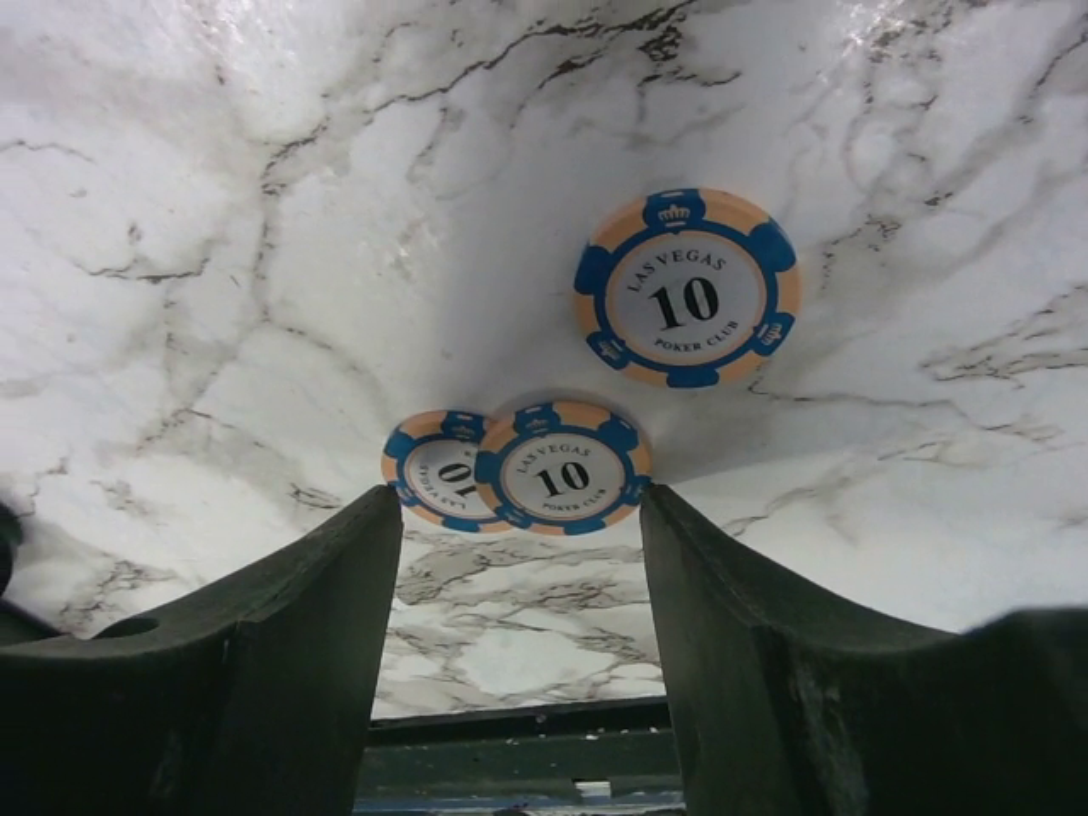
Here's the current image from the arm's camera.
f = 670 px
Tell me if the chip at pixel (689, 279) would slide into a 3 inches opening without touching the sides.
Yes
